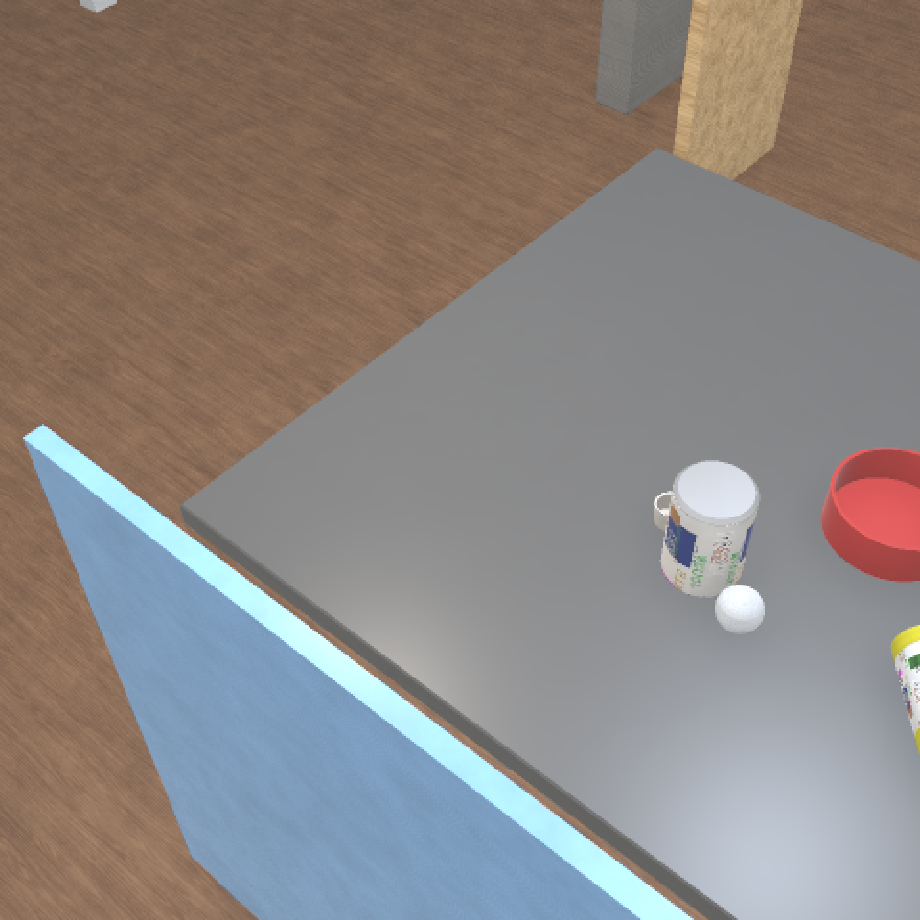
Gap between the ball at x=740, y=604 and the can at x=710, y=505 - 0.9 cm
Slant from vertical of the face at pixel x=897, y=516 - 90 degrees
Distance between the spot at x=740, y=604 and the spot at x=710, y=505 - 9.2 cm
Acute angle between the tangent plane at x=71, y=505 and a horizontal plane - 90 degrees
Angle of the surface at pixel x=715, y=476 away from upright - 90 degrees
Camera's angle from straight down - 43 degrees
